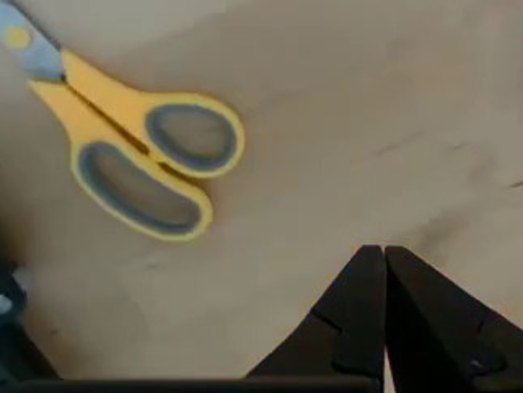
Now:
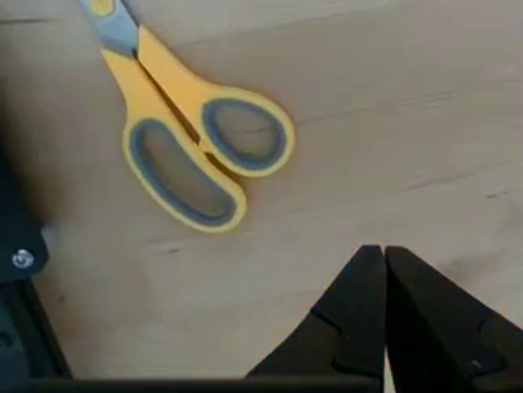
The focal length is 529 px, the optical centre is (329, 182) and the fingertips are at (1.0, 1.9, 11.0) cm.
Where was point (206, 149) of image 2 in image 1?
[157, 159]
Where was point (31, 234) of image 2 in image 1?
[3, 278]
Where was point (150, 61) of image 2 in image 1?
[81, 83]
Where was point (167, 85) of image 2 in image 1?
[103, 104]
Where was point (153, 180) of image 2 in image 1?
[112, 200]
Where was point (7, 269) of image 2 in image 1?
out of view
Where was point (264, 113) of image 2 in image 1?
[208, 111]
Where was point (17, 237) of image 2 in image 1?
out of view
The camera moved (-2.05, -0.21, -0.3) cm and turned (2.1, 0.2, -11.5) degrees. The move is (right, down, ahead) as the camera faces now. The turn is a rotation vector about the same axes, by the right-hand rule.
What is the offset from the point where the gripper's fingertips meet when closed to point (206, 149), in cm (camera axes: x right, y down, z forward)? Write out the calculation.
In image 1: (157, 159)
Lens distortion: small
With the camera's turn undone = (157, 159) rotated by (-2.1, -0.2, 11.5) degrees = (161, 144)
Shift in x = 161 - 206 = -45 px
Pixels from centre = 161 - 329 = -168 px
Depth = (focal length * move right - pixels from centre * move ahead) / shift = (529 * (-2.05) - (-168) * (-0.3)) / (-45) = (-1084.45 - 50.4) / (-45) = -1134.85 / (-45) = 25.2 cm
Right of the camera = (x - centre x) * depth / focal length = (206 - 329) * 25.2 / 529 = -5.9 cm
Down from the camera = (y - centre y) * depth / focal length = (149 - 182) * 25.2 / 529 = -1.6 cm
Offset = (right, down, depth) - fingertips = (-5.9, -1.6, 25.2) - (1.0, 1.9, 11.0) = (-6.9, -3.5, 14.2) cm
Would the fingertips close on that exact spot? no
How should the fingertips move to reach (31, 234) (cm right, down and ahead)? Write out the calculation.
In image 1: (3, 278)
Lens distortion: small
With the camera's turn undone = (3, 278) rotated by (-2.1, -0.2, 11.5) degrees = (-16, 230)
Shift in x = -16 - 31 = -47 px
Pixels from centre = -16 - 329 = -345 px
Depth = (focal length * move right - pixels from centre * move ahead) / shift = (529 * (-2.05) - (-345) * (-0.3)) / (-47) = (-1084.45 - 103.5) / (-47) = -1187.95 / (-47) = 25.3 cm
Right of the camera = (x - centre x) * depth / focal length = (31 - 329) * 25.3 / 529 = -14.3 cm
Down from the camera = (y - centre y) * depth / focal length = (234 - 182) * 25.3 / 529 = 2.5 cm
Offset = (right, down, depth) - fingertips = (-14.3, 2.5, 25.3) - (1.0, 1.9, 11.0) = (-15.3, 0.6, 14.3) cm
Would the fingertips close on that exact spot? no
